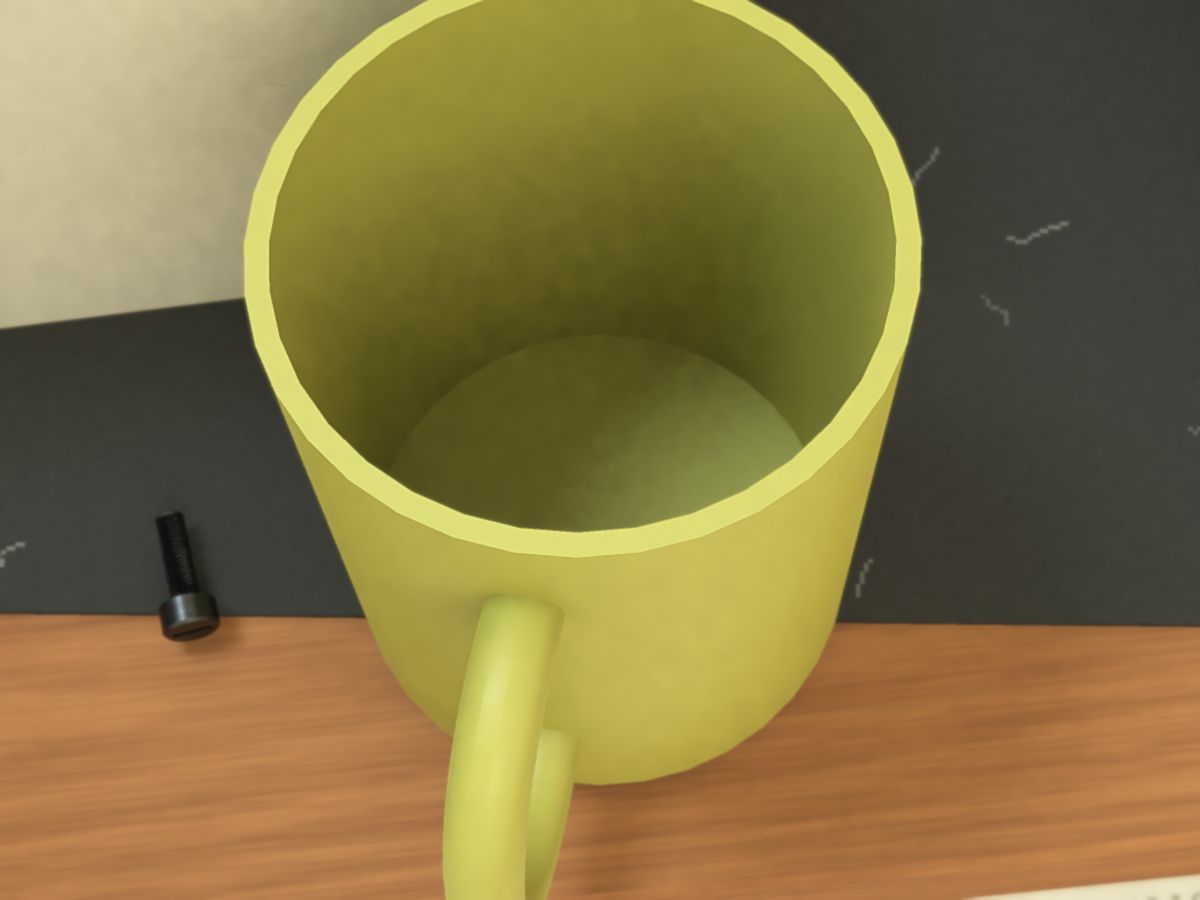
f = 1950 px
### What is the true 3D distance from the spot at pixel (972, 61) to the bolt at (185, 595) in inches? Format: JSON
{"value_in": 6.9}

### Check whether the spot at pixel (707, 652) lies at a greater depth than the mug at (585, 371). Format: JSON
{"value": false}

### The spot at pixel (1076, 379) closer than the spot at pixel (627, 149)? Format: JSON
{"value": false}

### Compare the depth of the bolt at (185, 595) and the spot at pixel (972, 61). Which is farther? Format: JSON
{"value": "spot at pixel (972, 61)"}

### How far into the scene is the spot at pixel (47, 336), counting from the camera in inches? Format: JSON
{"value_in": 13.7}

